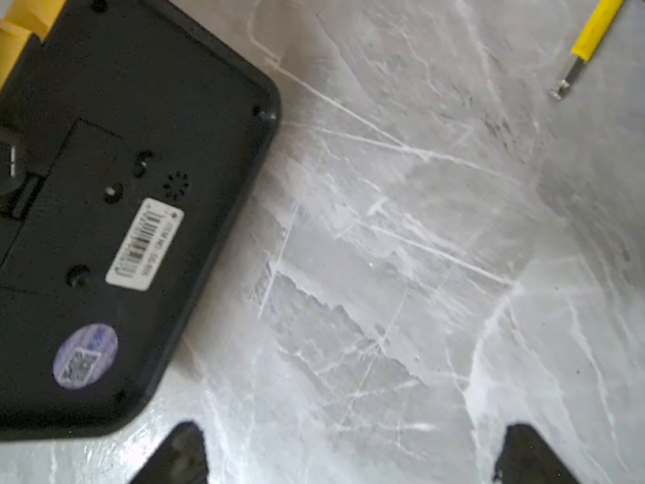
(1) What is the distance between the camera and the spot at pixel x=339, y=222 in cm?
Solution: I'd estimate 24.4 centimetres.
(2) How far does the camera sit from the spot at pixel x=169, y=314 in cm?
Solution: The spot at pixel x=169, y=314 sits about 24.5 centimetres away.
(3) What's the z-distance of the spot at pixel x=458, y=37 from the camera in cm?
Solution: 23.5 centimetres from the camera.
(4) Compute the depth of the spot at pixel x=238, y=120 in camera coordinates. Answer in cm.
Solution: Somewhere near 23.3 centimetres.
(5) How far is the spot at pixel x=585, y=335 from where the picture was taken in cm?
Solution: It's roughly 21.1 centimetres from the lens.
(6) How far is the spot at pixel x=458, y=37 from the spot at pixel x=463, y=300 in cm?
Solution: That's roughly 11.1 centimetres.
(7) How far away does the spot at pixel x=463, y=300 sit from the point where this was shot in cm?
Solution: Approximately 22.5 centimetres.
(8) Camera-to-spot at pixel x=620, y=80 range in cm?
Solution: 21.3 centimetres or so.
